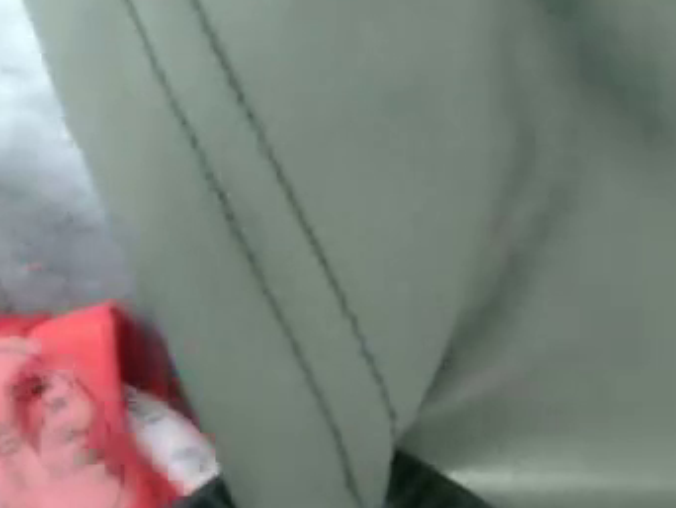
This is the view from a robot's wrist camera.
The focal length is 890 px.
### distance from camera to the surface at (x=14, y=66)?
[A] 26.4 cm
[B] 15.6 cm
B

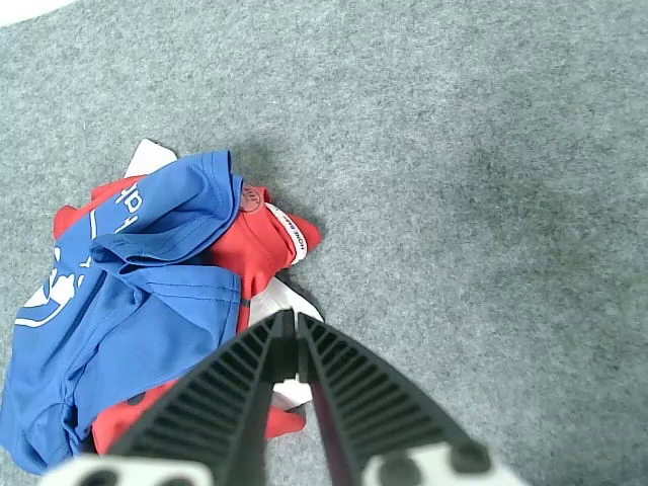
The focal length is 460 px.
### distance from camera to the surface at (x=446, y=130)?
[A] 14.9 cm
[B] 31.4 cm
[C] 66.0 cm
B

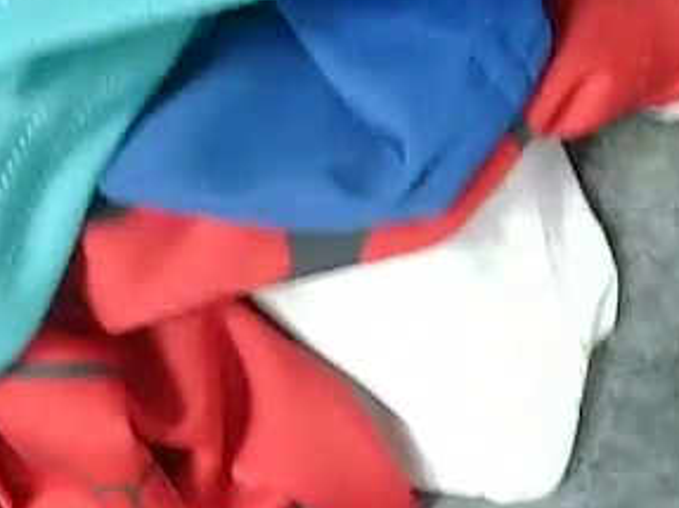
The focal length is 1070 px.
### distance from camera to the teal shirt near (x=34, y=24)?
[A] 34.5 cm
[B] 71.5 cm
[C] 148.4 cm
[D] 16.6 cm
D

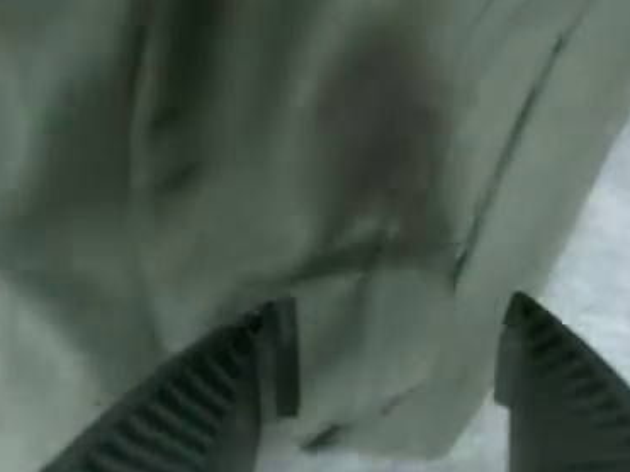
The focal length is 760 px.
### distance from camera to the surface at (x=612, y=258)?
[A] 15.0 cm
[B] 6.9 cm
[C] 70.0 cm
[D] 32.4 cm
A

